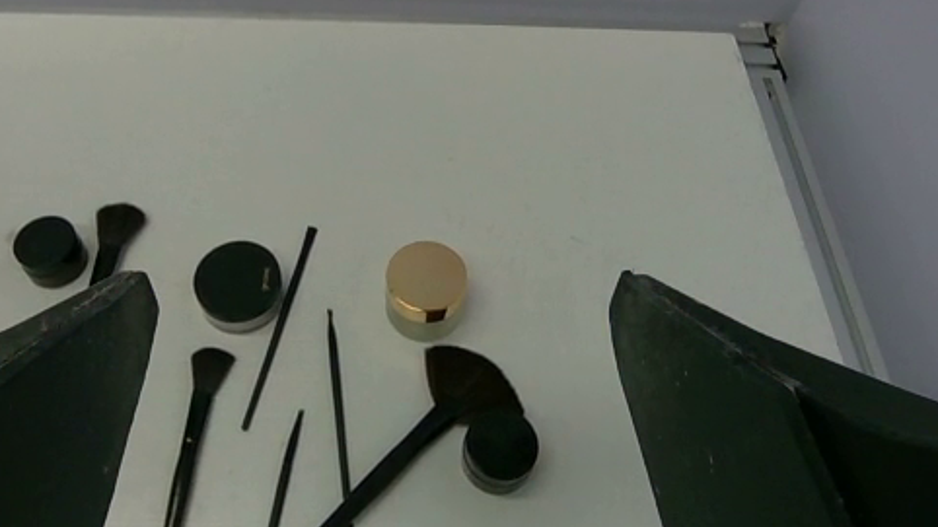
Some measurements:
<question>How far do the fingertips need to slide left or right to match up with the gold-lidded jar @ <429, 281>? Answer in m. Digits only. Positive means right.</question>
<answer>+0.034</answer>
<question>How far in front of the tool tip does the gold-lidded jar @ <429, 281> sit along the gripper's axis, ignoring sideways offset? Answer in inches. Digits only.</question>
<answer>8.2</answer>
